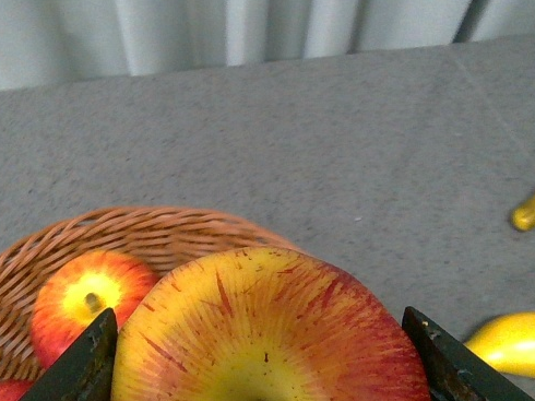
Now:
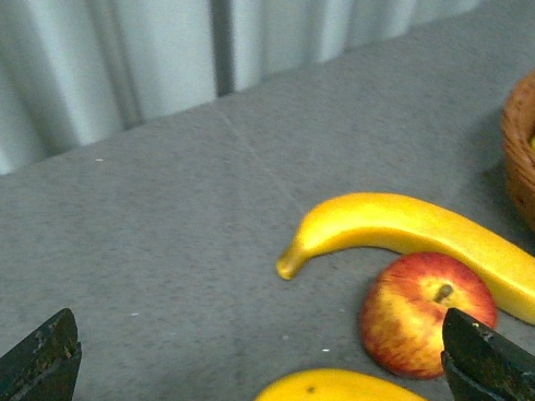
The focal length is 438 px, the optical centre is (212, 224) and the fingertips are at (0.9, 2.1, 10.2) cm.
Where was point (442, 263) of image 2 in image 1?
out of view
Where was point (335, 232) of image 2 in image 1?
out of view
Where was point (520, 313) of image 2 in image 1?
out of view
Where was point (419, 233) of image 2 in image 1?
out of view
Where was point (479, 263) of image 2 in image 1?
out of view
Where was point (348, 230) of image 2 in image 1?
out of view
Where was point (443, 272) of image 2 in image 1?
out of view
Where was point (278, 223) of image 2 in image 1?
[513, 177]
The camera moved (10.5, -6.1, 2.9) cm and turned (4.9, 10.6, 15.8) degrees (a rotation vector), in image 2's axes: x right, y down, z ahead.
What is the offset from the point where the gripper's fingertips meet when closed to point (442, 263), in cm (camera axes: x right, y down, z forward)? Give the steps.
Match in image 1: out of view, so can't triangulate
Depth by eye ≈ 25.9 cm
Right of the camera ≈ 13.8 cm
Down from the camera ≈ 2.4 cm
Offset = (right, down, depth) - fingertips = (13.8, 2.4, 25.9) - (0.9, 2.1, 10.2) = (12.9, 0.3, 15.7) cm
Between the fingers? no
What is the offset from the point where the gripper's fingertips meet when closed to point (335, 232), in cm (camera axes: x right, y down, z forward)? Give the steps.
Match in image 1: out of view, so can't triangulate
Depth by eye ≈ 31.8 cm
Right of the camera = (x - centre x) * depth / focal length = (335 - 212) * 31.8 / 438 = 8.9 cm
Down from the camera = (y - centre y) * depth / focal length = (232 - 224) * 31.8 / 438 = 0.6 cm
Offset = (right, down, depth) - fingertips = (8.9, 0.6, 31.8) - (0.9, 2.1, 10.2) = (8.0, -1.5, 21.6) cm
Between the fingers? no
